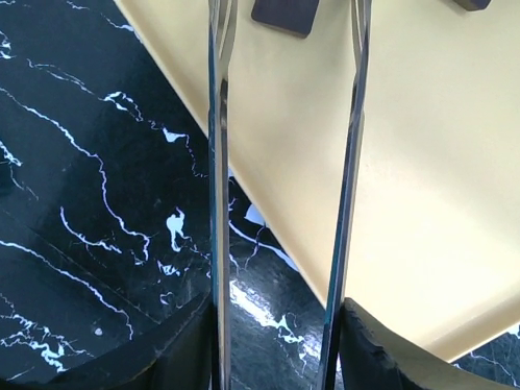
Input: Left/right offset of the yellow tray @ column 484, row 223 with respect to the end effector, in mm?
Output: About 107 mm to the right, I think.
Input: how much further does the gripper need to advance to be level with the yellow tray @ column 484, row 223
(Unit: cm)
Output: Estimated 7 cm.
